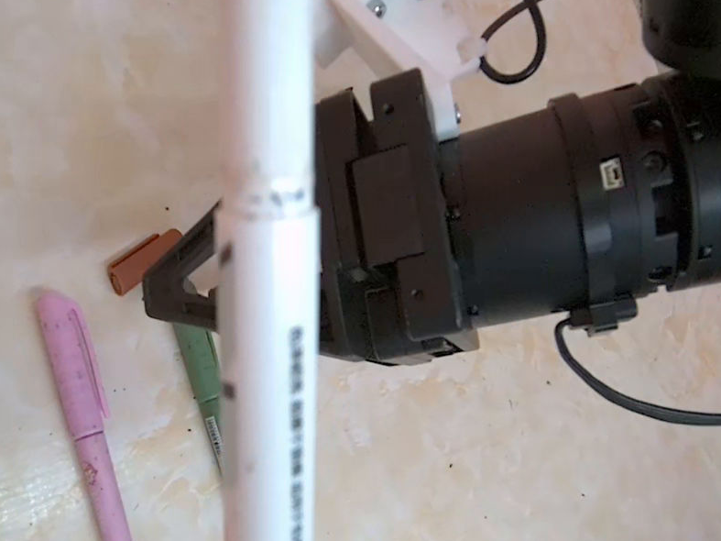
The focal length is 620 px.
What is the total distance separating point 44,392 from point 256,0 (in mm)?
228

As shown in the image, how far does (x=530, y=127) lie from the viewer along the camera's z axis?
0.615 feet

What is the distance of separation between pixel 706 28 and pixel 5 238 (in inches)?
9.59

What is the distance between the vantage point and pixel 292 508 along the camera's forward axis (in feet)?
0.201

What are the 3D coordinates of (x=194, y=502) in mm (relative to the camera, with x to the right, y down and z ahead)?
(-75, 98, 259)

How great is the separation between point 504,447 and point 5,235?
31.0 centimetres

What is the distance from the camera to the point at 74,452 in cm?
23.3

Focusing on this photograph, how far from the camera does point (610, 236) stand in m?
0.175

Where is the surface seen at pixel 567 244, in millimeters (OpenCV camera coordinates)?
(53, -5, 178)

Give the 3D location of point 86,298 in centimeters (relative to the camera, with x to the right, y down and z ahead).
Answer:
(-12.3, 1.1, 25.9)

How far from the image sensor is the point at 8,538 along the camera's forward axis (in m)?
0.207

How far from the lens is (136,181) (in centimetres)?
29.4

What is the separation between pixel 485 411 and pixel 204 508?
0.663ft

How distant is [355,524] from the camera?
310mm

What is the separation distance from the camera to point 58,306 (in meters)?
0.238

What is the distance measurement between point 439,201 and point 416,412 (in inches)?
8.74

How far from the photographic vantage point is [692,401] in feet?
1.854

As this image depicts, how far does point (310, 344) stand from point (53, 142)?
260 millimetres
